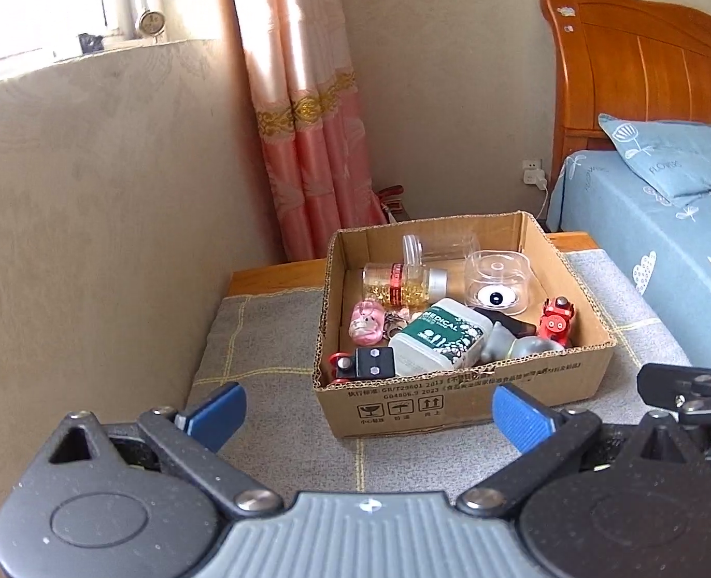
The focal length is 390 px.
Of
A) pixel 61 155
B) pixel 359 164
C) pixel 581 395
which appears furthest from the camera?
pixel 359 164

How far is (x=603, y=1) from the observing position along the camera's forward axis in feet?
2.841

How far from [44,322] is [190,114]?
0.366 metres

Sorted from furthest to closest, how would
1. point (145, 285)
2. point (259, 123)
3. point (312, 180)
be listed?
1. point (312, 180)
2. point (259, 123)
3. point (145, 285)

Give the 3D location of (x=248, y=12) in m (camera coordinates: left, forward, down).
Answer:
(0.190, 0.526, -0.478)

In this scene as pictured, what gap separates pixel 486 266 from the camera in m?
0.408

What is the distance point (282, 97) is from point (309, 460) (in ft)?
1.903

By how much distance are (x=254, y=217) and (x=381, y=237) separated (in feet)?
1.095

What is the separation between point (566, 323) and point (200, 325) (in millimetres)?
414

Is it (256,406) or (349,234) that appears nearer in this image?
(256,406)

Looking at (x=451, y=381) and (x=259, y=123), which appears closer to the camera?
(x=451, y=381)

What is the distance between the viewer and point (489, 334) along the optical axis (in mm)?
333

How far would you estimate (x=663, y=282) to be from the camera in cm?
70.0

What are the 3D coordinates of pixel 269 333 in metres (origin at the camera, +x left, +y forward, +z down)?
(0.102, 0.446, 0.052)

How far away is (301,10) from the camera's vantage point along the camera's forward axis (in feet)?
1.728

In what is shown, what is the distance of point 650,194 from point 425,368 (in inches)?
39.76

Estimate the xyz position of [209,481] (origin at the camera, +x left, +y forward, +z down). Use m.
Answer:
(0.029, 0.065, 0.037)

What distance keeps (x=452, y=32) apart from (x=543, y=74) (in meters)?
0.378

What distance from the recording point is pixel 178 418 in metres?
0.097

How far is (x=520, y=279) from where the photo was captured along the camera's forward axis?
38.5 cm

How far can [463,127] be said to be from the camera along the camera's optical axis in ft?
4.263

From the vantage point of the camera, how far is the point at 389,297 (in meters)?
0.418
